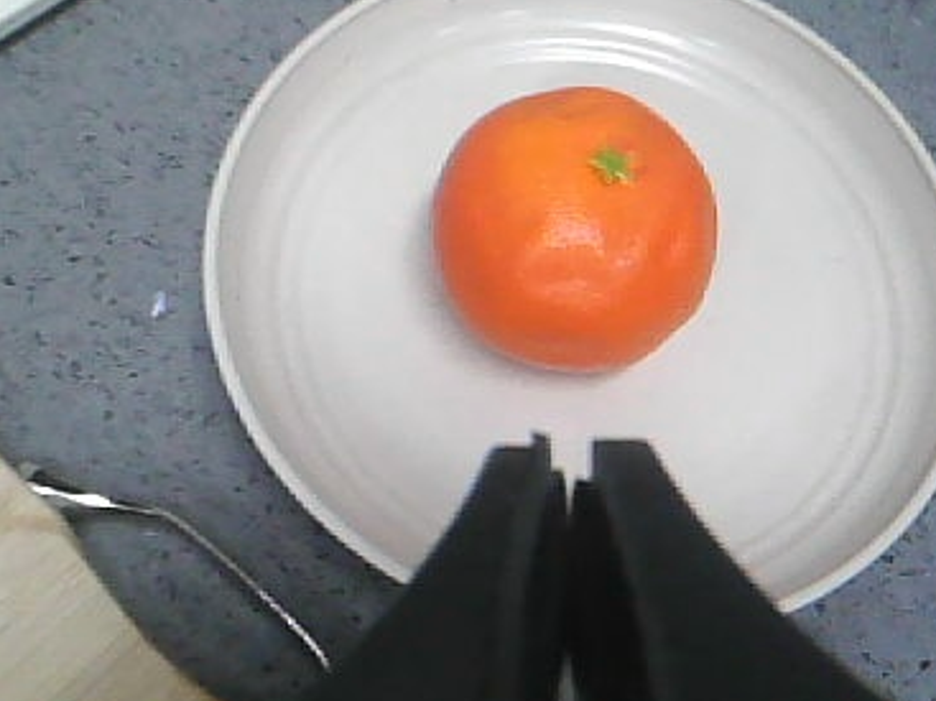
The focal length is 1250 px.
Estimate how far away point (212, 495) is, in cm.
30.1
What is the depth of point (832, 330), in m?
0.346
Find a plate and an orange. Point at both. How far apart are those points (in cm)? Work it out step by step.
Plate: pixel (340, 370), depth ≈ 31.9 cm
Orange: pixel (572, 228), depth ≈ 29.0 cm
Offset across the image ≈ 6.9 cm
Depth offset = 31.9 - 29.0 = 2.9 cm
Straight-line distance = √(offset across the image² + depth offset²) = √(6.9² + 2.9²) = 7.5 cm
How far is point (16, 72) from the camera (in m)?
0.352
